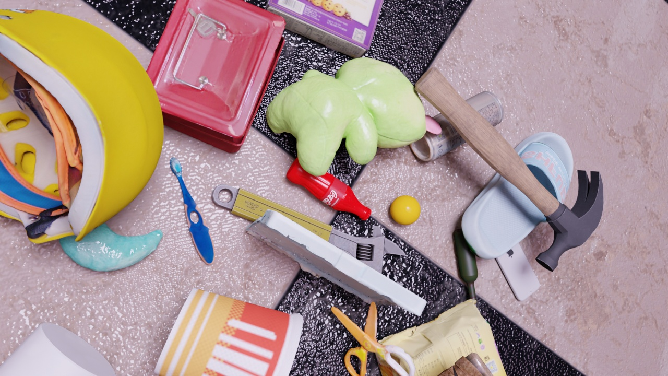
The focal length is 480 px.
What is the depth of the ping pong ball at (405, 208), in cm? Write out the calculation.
Edge pixels: (389, 210), (420, 210)
Actual span across the line of sight ≈ 4.2 cm
Apparent span = 420 - 389 = 31 px
Depth = focal length * actual span / apparent span = 480 * 4.2 / 31 = 65.0 cm
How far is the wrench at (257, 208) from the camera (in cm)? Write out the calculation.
Edge pixels: (222, 185), (402, 255)
Actual span across the line of sight ≈ 24.6 cm
Apparent span = sqrt((402 - 222)^2 + (255 - 185)^2) = 193 px
Depth = focal length * actual span / apparent span = 480 * 24.6 / 193 = 61.2 cm
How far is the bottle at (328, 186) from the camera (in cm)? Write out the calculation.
Edge pixels: (291, 165), (370, 216)
Actual span across the line of sight ≈ 12.0 cm
Apparent span = sqrt((370 - 291)^2 + (216 - 165)^2) = 94 px
Depth = focal length * actual span / apparent span = 480 * 12.0 / 94 = 61.3 cm
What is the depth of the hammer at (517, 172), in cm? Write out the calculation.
Edge pixels: (431, 67), (563, 253)
Actual span across the line of sight ≈ 29.0 cm
Apparent span = sqrt((563 - 431)^2 + (253 - 67)^2) = 228 px
Depth = focal length * actual span / apparent span = 480 * 29.0 / 228 = 61.1 cm
